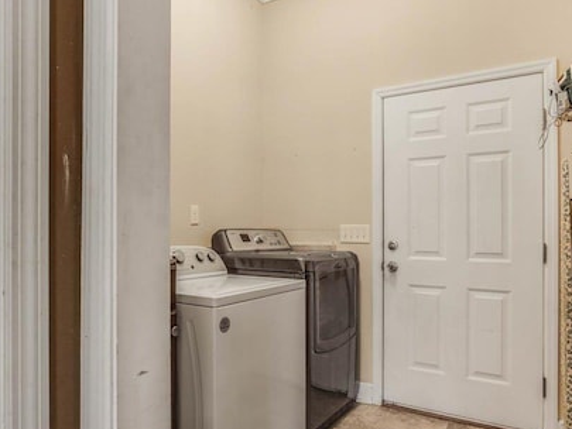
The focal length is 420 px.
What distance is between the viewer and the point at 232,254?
2373 mm

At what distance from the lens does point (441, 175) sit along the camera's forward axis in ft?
7.94

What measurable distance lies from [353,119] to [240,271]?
121 cm

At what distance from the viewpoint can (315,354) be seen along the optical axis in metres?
2.08

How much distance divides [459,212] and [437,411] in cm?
115

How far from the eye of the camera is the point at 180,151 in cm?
235

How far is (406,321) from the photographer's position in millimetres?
2488

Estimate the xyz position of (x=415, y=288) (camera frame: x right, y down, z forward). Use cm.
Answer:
(77, 44, 247)

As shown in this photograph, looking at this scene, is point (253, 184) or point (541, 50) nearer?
point (541, 50)

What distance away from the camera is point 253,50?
3.00 m

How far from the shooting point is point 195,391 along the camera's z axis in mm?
1472

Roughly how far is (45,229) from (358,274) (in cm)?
215

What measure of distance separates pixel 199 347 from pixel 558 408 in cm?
185

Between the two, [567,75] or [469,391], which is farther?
[469,391]

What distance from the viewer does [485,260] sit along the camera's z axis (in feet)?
7.51

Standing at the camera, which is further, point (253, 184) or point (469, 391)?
point (253, 184)

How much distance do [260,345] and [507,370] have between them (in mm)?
1431

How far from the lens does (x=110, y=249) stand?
68 cm

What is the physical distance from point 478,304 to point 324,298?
0.87 m

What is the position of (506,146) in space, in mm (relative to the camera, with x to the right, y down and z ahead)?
(1177, -362, 2258)

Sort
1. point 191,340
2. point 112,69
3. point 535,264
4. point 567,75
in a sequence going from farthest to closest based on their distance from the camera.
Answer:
1. point 535,264
2. point 567,75
3. point 191,340
4. point 112,69

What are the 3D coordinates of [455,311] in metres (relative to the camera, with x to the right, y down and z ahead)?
(0.96, 0.55, 2.35)

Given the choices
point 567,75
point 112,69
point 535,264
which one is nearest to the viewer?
point 112,69
